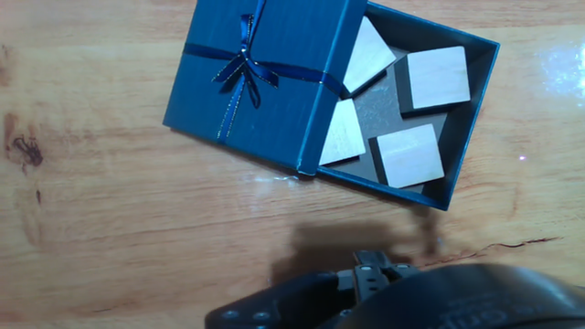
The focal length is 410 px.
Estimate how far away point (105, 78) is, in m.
0.410
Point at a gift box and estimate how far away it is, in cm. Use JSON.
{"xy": [259, 88], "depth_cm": 34.1}
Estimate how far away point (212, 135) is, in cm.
35.7
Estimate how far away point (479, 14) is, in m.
0.411
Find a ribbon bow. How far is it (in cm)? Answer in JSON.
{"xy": [242, 68], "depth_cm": 34.3}
